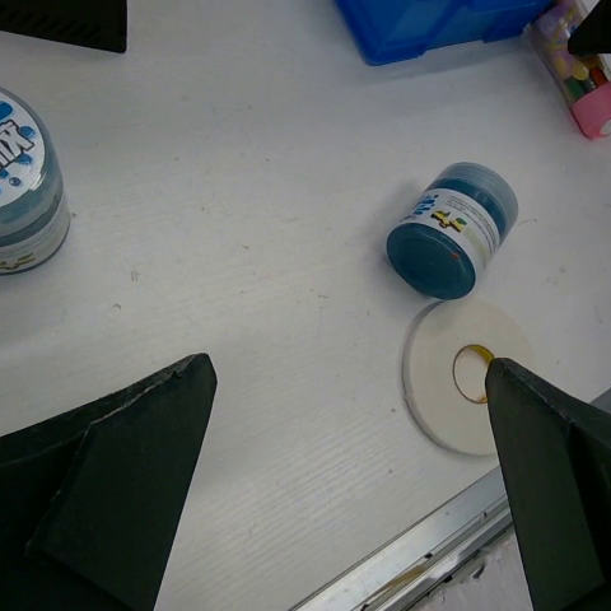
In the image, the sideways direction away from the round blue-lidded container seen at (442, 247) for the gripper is left.
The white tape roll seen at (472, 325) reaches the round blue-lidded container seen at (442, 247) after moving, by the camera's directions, 3 cm to the left, 5 cm up and 6 cm back.
